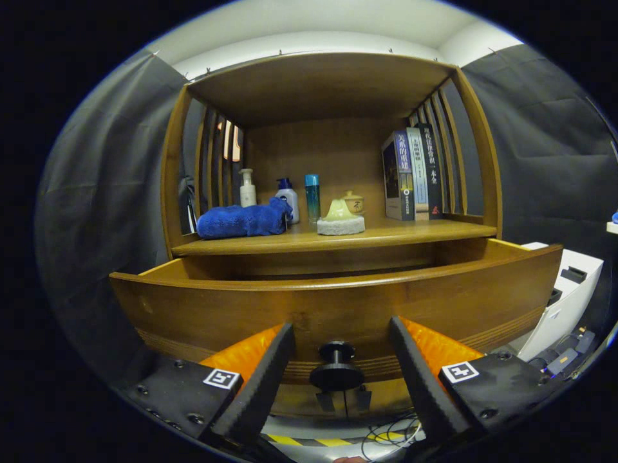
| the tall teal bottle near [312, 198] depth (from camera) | 0.567 m |
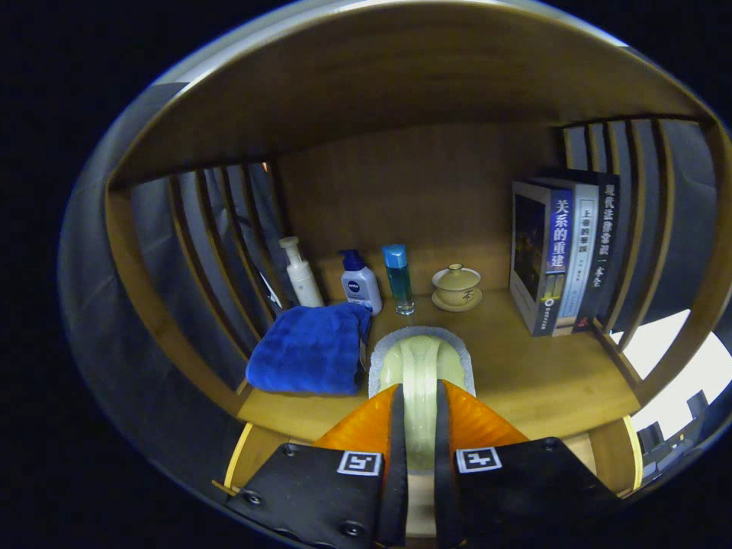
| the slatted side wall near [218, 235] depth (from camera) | 0.320 m |
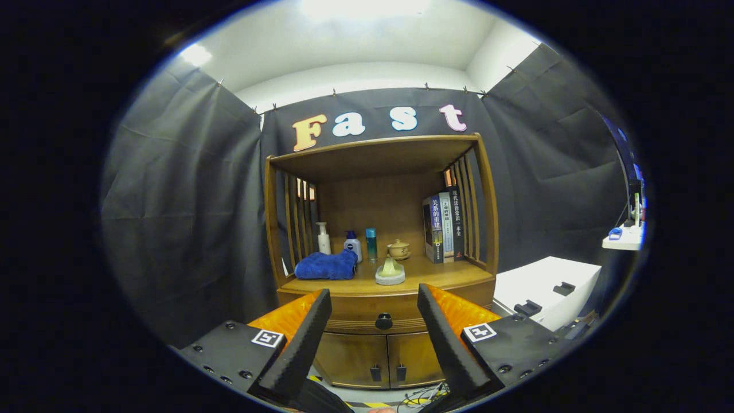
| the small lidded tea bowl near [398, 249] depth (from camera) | 0.676 m |
